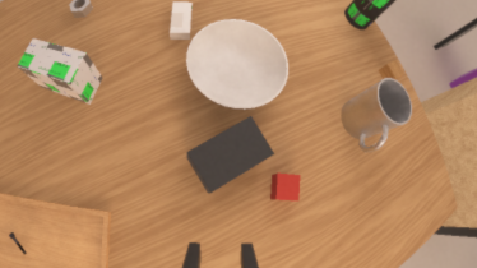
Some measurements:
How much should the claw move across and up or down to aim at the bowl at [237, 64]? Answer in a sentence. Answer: Aligning the claw with the bowl at [237, 64] in the gripper's frame takes 1.0 in to the right and 3.7 in up.
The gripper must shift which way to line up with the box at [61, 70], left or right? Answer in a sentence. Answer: From the hand's current position, the box at [61, 70] is to the left.
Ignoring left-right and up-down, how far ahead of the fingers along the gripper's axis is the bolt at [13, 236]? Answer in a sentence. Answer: Counting only the direction the gripper points, the bolt at [13, 236] is ahead of the jaw tips by 5.6 in.
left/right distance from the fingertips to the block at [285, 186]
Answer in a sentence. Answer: The side offset from the fingertips to the block at [285, 186] works out to 3.6 in to the right.
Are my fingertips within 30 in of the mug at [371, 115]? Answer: Yes.
